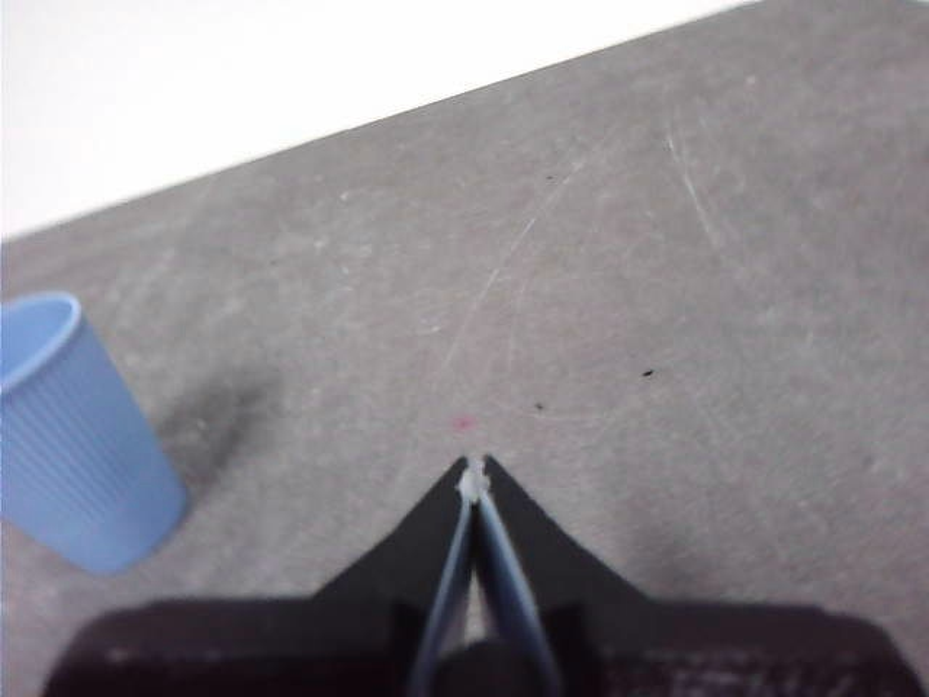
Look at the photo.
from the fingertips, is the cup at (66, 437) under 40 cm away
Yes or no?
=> yes
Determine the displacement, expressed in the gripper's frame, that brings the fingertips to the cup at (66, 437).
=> left by 15.7 cm, then down by 5.1 cm, then forward by 10.7 cm
